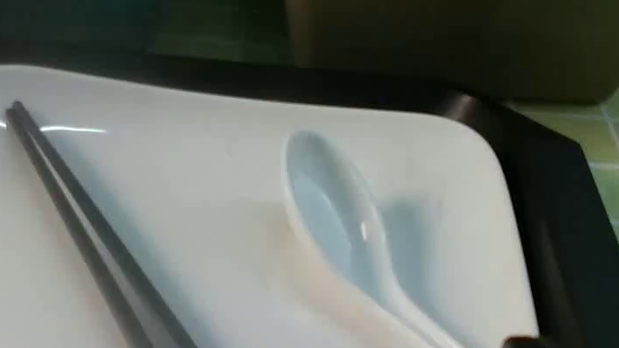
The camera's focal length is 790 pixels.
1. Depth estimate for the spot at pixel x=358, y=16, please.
roughly 0.358m
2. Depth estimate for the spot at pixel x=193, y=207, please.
roughly 0.319m
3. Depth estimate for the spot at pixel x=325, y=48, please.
roughly 0.379m
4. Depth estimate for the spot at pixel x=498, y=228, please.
roughly 0.315m
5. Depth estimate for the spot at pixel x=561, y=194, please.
roughly 0.327m
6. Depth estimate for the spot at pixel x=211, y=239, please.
roughly 0.306m
